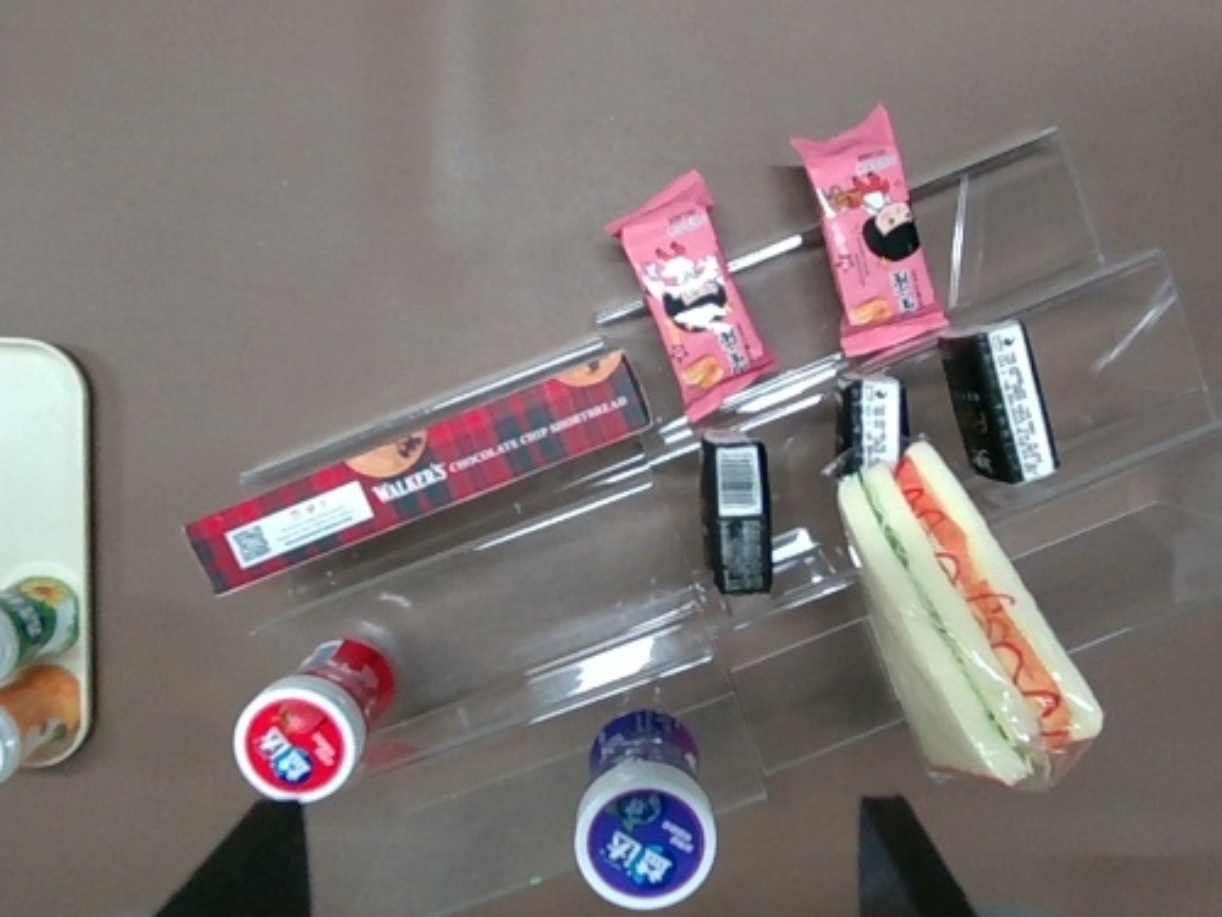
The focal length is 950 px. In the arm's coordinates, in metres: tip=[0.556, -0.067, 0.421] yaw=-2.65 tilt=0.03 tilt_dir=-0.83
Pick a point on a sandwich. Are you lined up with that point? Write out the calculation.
Sandwich: pixel (995, 700)
Where the gripper would land: (644, 503)
Error right in the image: about 0.133 m
Error up in the image: about -0.048 m
Image right, in the arm's axes = (cos(yaw), sin(yaw)) = (cos(-2.65), sin(-2.65)) = (-0.882, -0.472)
Image up, in the arm's axes = (-sin(yaw), cos(yaw)) = (0.472, -0.882)
Move = error right * image right + error up * image up = 0.133 * (-0.882, -0.472) + (-0.048) * (0.472, -0.882) = (-0.140, -0.020) m
Goal = tip + move = (0.556, -0.067) + (-0.140, -0.020) = (0.416, -0.087) m
Distance to move = sqrt((-0.140)^2 + (-0.020)^2) = 0.141 m
Lined up (within 0.02 m)? 0.141 >= 0.02, so no
